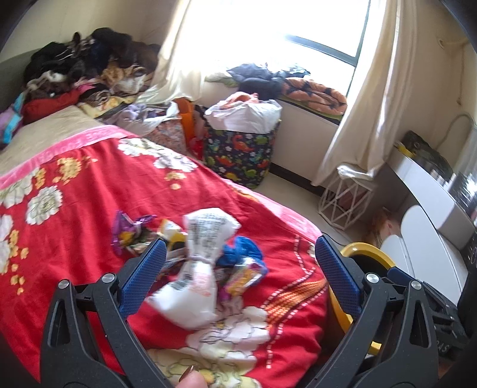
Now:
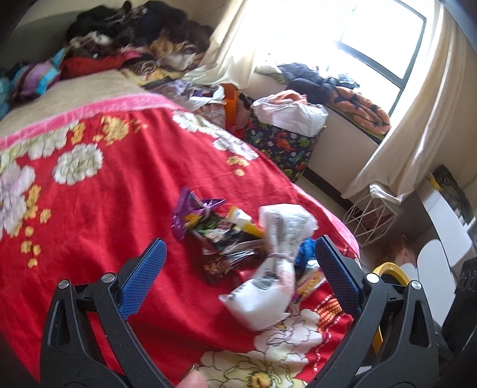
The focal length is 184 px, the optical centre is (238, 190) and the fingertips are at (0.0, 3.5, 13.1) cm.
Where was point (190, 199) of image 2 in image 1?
[123, 220]
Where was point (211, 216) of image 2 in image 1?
[143, 231]
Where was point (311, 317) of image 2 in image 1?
[255, 314]
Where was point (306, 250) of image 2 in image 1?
[235, 249]
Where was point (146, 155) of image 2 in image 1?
[93, 188]
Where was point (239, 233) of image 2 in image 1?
[168, 243]
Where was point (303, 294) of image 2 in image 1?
[234, 292]
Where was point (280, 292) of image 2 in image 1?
[191, 292]
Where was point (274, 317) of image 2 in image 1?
[192, 315]
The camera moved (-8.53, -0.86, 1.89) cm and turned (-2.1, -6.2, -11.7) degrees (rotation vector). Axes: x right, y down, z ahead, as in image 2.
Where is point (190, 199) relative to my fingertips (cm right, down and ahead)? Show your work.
Match in image 1: (123, 220)
Lens distortion: too large to triangulate
Depth by eye: about 22.4 cm
Right of the camera: about -6.0 cm
Down from the camera: about 1.2 cm
From the fingertips = (right, down, depth) - fingertips = (-6.0, 1.2, 22.4) - (0.0, 3.5, 13.1) = (-6.0, -2.3, 9.3) cm
Between the fingers? no
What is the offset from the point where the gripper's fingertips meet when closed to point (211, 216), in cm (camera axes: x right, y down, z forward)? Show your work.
Match in image 1: (143, 231)
Lens distortion: too large to triangulate
Depth by eye: about 23.3 cm
Right of the camera = (x - centre x) * depth / focal length = (211 - 238) * 23.3 / 184 = -3.4 cm
Down from the camera = (y - centre y) * depth / focal length = (216 - 190) * 23.3 / 184 = 3.3 cm
From the fingertips = (right, down, depth) - fingertips = (-3.4, 3.3, 23.3) - (0.0, 3.5, 13.1) = (-3.4, -0.2, 10.2) cm
Between the fingers? no
